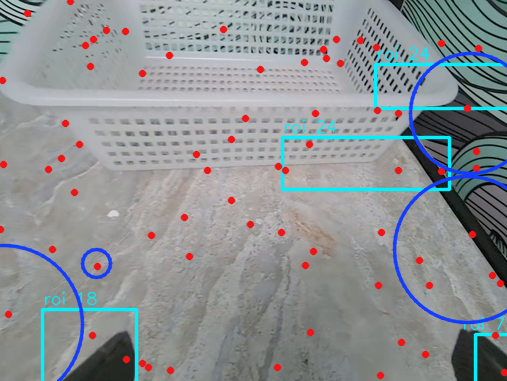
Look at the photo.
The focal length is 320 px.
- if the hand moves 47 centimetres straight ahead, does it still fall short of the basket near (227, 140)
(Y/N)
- N
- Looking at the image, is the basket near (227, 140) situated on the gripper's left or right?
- left
